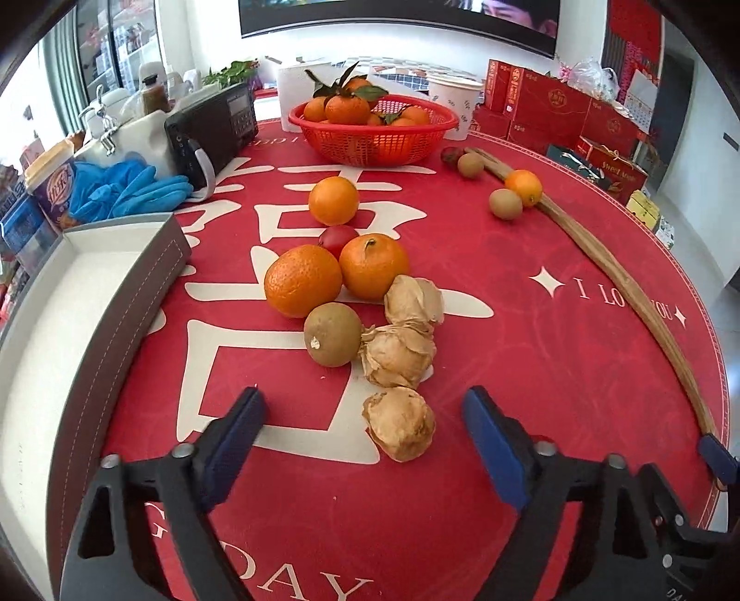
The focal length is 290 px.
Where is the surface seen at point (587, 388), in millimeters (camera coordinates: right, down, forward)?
(123, 40, 117)

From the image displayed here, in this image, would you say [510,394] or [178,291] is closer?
[510,394]

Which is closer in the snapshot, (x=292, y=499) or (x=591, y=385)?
(x=292, y=499)

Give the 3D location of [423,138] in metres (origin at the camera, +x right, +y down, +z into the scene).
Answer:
(0.052, -0.153, 0.206)

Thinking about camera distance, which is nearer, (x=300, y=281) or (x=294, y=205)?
(x=300, y=281)

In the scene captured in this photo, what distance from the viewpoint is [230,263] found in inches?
6.69

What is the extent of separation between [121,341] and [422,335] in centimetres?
15.6

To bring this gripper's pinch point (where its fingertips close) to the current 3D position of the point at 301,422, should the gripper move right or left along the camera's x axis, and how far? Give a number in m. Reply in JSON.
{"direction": "left", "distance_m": 0.026}

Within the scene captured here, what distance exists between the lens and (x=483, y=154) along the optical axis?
258 millimetres

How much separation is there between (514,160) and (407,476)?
356mm

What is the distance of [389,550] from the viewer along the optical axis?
0.269ft

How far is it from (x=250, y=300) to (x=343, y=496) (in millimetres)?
112

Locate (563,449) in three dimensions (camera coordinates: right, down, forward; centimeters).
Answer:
(9.6, 6.4, 10.0)

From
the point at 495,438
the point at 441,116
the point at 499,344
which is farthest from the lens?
the point at 441,116

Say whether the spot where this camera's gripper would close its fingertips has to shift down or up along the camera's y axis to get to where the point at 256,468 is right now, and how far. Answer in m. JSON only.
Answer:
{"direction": "down", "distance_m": 0.029}

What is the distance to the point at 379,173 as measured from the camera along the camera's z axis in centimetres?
23.6

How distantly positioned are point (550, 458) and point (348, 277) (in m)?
0.11

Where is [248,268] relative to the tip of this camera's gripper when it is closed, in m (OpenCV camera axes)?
(-0.071, -0.064, 0.036)

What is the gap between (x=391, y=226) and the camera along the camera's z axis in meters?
0.19

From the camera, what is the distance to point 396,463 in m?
0.10

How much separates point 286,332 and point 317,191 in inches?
3.66

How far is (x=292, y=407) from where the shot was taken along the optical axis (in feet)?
0.39

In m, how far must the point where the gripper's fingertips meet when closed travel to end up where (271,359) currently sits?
0.05

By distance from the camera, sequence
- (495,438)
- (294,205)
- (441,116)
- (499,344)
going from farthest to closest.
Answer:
(441,116)
(294,205)
(499,344)
(495,438)

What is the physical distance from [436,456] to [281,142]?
362 millimetres

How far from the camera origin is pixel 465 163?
221mm

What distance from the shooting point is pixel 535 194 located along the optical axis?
0.619 feet
